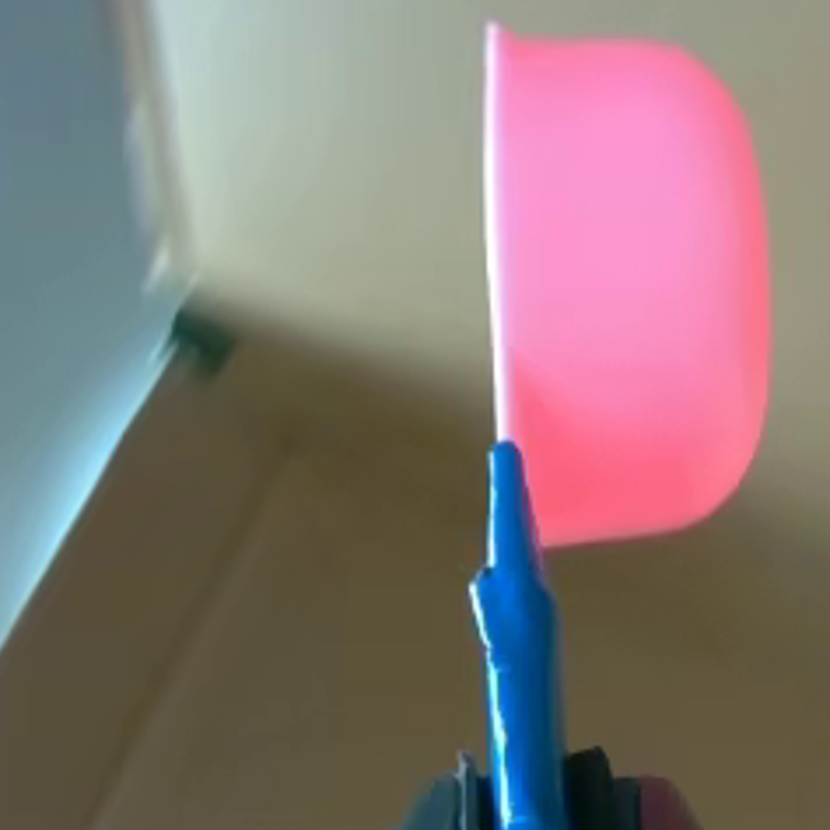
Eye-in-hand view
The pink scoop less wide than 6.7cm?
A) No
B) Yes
B)
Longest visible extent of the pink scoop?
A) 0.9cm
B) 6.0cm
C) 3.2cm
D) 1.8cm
B)
